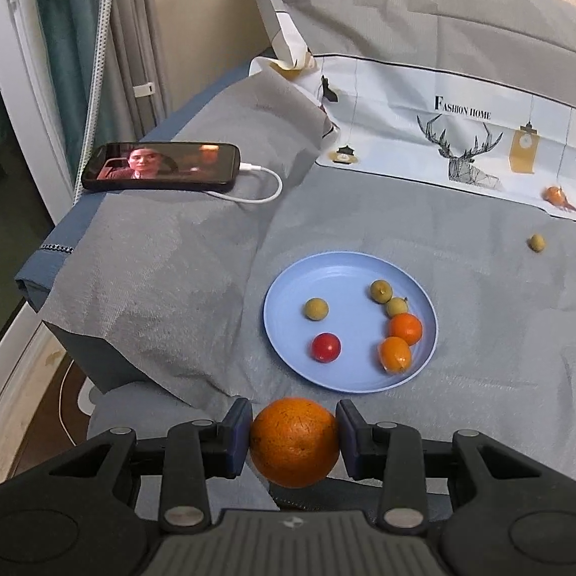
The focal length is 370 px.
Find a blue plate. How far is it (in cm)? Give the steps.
Position in the image: (291, 302)
Opposite edges: (267, 292), (433, 353)
Size in the image = √((433 − 267)² + (353 − 292)²) = 177 px
Physical size ≈ 19.8 cm
Depth = focal length × physical size ÷ size in the image = 370 × 19.8 ÷ 177 = 41.4 cm
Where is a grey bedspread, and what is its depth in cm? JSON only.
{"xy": [456, 302], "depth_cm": 45.2}
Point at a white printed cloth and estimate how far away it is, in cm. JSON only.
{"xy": [456, 133], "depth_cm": 63.6}
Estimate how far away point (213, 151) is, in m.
0.359
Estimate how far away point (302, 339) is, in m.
0.406
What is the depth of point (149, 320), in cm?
24.5
